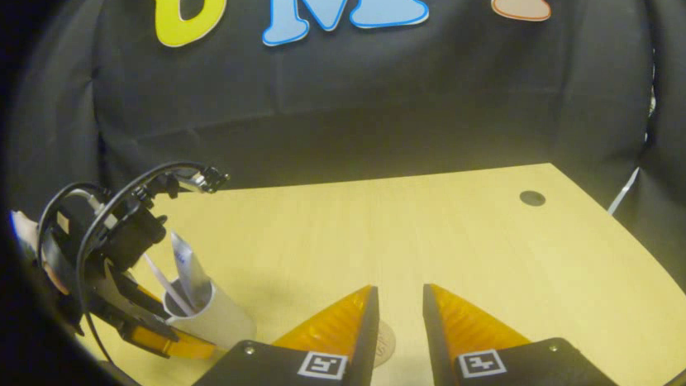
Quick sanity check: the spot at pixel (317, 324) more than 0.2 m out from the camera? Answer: No
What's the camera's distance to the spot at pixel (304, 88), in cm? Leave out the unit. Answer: 52.9
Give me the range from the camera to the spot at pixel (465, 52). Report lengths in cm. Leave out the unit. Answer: 41.5
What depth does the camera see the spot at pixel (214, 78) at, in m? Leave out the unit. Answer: 0.545
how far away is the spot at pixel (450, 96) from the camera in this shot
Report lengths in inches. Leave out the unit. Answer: 18.8
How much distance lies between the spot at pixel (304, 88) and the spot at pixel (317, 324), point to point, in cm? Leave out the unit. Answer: 52.8
